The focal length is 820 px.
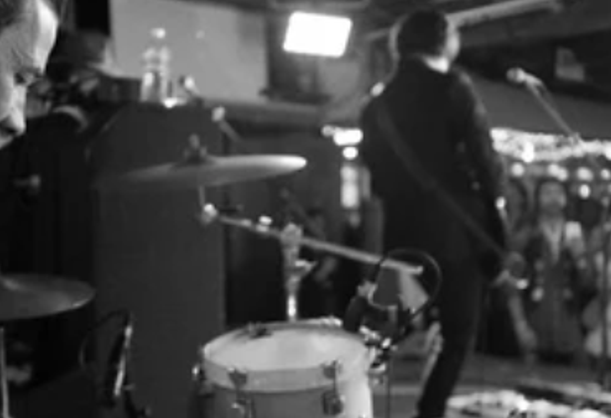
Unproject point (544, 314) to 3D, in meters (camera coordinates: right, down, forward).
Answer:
(2.05, 0.91, 7.00)

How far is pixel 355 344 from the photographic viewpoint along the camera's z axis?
10.4ft

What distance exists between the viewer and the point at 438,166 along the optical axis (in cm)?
402

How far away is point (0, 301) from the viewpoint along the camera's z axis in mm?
2666

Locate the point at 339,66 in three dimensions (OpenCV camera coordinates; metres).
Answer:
(0.31, -1.29, 7.75)

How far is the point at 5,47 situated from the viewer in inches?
49.4

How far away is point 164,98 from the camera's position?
4588 mm

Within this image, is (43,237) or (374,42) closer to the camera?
(43,237)

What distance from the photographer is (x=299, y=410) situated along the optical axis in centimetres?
294

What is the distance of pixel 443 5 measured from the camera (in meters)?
6.51

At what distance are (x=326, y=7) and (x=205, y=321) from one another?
124 inches

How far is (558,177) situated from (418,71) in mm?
4137

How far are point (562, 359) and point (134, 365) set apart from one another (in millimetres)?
4047

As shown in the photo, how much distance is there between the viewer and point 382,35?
23.1ft

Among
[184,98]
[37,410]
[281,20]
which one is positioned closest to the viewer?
[37,410]

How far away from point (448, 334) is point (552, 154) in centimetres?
530

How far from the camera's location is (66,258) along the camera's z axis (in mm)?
4191

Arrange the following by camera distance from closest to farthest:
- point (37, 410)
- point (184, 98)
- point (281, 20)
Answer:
point (37, 410)
point (184, 98)
point (281, 20)

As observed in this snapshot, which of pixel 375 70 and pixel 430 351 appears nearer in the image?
pixel 430 351

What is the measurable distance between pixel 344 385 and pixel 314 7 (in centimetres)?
431

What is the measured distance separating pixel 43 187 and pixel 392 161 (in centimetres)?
178

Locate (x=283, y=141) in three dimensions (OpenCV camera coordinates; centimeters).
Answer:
(-20, -60, 755)
